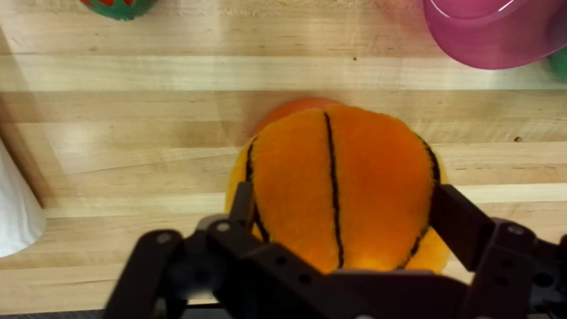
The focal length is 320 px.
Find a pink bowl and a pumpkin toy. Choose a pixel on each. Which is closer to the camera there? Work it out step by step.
Pink bowl: at (492, 35), depth ~ 21.7 cm
Pumpkin toy: at (376, 186), depth ~ 15.3 cm
Comparison: 15.3 < 21.7
Closer to the camera: pumpkin toy
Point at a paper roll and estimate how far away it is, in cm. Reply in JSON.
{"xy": [17, 213], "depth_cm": 26.7}
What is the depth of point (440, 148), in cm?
29.3
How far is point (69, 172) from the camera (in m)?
0.280
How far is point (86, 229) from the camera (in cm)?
32.6
